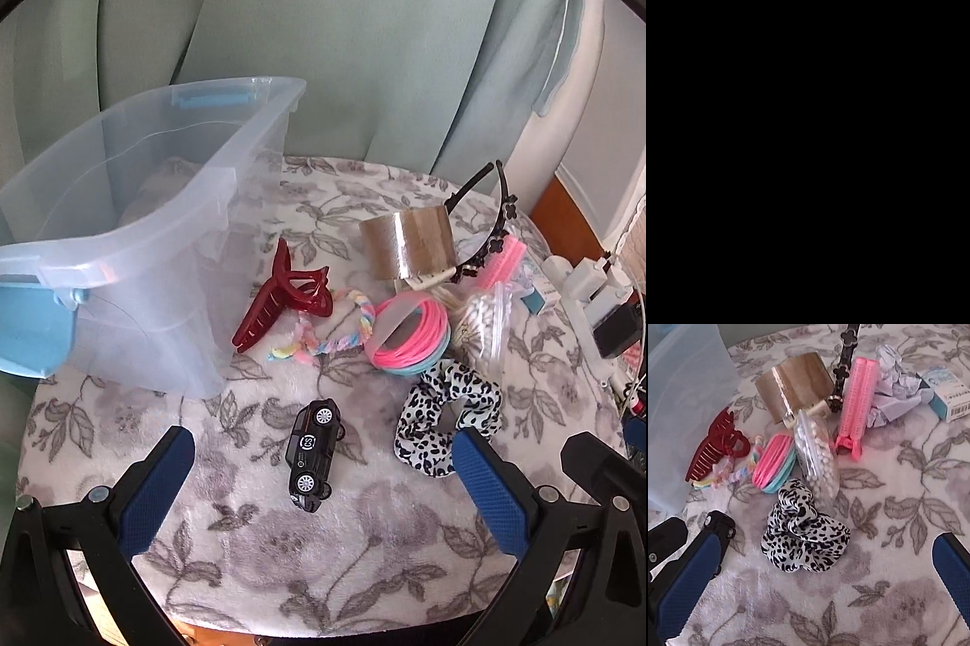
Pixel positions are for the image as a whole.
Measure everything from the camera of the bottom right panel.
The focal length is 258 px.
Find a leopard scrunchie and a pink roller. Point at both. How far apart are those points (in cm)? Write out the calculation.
Leopard scrunchie: pixel (803, 531), depth ≈ 19.8 cm
Pink roller: pixel (857, 402), depth ≈ 24.4 cm
Gap in the image plane ≈ 12.2 cm
Depth gap = 24.4 - 19.8 = 4.6 cm
Straight-line distance = sqrt(gap in the image plane^2 + depth gap^2) = sqrt(12.2^2 + 4.6^2) = 13.0 cm
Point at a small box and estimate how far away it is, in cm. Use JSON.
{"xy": [949, 398], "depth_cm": 26.1}
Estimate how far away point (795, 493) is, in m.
0.20
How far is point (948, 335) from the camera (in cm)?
37.8
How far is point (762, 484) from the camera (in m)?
0.24
